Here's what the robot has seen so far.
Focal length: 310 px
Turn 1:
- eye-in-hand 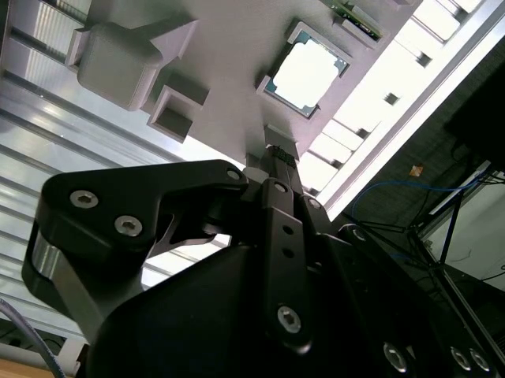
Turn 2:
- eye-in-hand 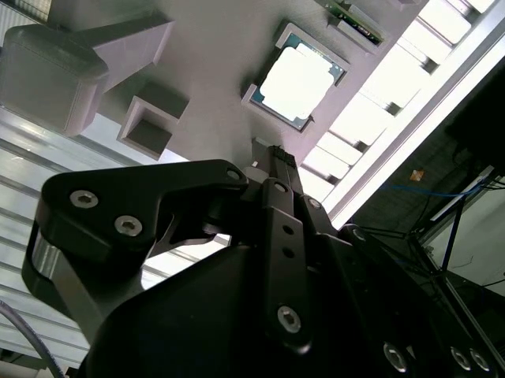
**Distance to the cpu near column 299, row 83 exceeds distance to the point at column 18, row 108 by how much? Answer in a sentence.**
Along the optical axis, the cpu near column 299, row 83 is offset behind the point at column 18, row 108 by 12 cm.

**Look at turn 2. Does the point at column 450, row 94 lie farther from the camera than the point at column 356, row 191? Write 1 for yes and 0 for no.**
0

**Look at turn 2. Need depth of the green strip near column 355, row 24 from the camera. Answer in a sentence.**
Measured from the camera, the green strip near column 355, row 24 is 20 cm away.

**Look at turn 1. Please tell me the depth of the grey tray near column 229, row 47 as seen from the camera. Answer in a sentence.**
The estimated depth of the grey tray near column 229, row 47 from the camera is 26 cm.

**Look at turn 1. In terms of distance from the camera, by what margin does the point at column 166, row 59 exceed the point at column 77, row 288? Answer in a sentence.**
The depth gap between the point at column 77, row 288 and the farther point at column 166, row 59 is 13 cm.

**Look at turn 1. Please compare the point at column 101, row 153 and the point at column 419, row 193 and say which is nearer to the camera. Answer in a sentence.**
Comparing how far the point at column 101, row 153 and the point at column 419, row 193 are from the camera, the nearer is the point at column 101, row 153.

